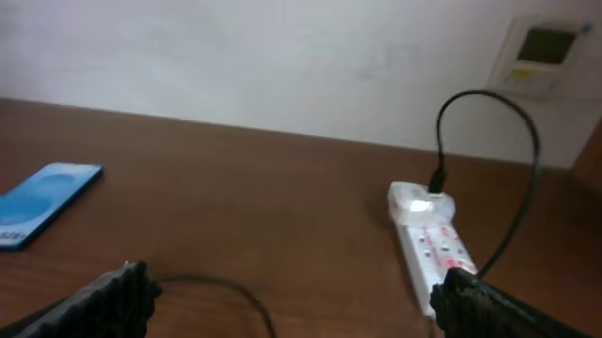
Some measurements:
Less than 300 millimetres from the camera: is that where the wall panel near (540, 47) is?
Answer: no
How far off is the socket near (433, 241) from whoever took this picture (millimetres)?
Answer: 336 millimetres
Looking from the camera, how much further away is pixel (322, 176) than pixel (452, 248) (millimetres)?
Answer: 158 millimetres
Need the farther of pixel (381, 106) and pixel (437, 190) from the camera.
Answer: pixel (381, 106)
